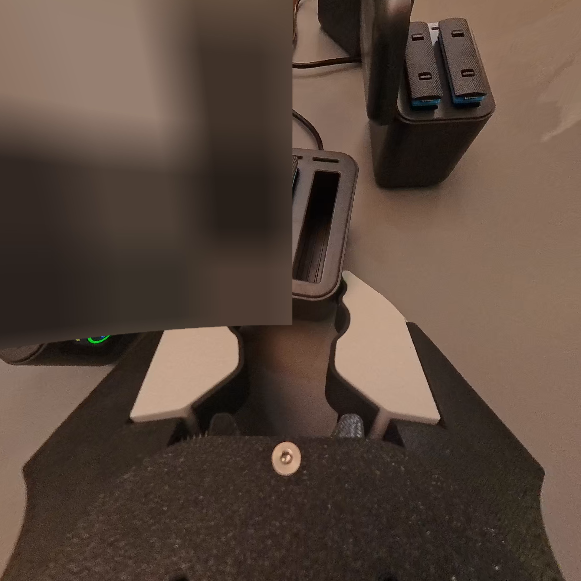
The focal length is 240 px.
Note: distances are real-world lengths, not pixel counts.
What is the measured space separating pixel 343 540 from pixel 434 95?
6.42 inches

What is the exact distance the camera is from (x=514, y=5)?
8.34 inches

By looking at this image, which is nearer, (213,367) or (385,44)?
(213,367)

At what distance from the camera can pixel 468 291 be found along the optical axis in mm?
140

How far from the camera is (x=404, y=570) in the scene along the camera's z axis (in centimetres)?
3.7

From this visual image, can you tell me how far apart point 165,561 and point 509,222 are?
210mm

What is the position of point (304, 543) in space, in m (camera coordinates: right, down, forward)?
(0.002, 0.040, 0.039)

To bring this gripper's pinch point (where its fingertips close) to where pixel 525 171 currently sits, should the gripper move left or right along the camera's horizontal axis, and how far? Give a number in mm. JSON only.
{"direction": "right", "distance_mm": 156}

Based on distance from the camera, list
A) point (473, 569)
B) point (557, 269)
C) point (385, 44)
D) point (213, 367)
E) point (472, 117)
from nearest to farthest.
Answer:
point (473, 569), point (213, 367), point (385, 44), point (472, 117), point (557, 269)

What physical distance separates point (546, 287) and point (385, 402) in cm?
14.4

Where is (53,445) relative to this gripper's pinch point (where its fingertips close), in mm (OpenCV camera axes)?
(-51, 43, -90)

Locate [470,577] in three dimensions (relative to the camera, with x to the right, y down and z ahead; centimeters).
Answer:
(2.7, 4.3, 3.6)

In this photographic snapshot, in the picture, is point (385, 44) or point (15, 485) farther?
point (15, 485)

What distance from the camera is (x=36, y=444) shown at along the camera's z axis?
133mm

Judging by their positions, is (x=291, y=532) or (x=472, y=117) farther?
(x=472, y=117)

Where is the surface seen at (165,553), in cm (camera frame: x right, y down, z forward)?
(-1.9, 4.1, 3.8)

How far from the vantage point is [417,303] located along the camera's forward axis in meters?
0.141

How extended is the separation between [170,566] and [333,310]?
11.6 centimetres

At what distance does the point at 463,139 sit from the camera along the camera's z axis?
12.7cm

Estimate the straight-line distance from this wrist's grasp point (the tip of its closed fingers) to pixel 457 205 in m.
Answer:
0.119

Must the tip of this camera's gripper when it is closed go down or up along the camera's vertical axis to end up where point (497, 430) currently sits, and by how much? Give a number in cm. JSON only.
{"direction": "down", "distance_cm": 4.3}

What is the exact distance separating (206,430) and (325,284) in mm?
64

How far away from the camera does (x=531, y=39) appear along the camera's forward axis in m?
0.198

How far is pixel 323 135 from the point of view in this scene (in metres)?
0.186

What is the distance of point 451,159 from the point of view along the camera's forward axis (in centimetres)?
14.0

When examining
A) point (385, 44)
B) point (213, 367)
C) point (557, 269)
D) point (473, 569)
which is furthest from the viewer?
point (557, 269)

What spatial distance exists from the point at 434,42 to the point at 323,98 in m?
0.085
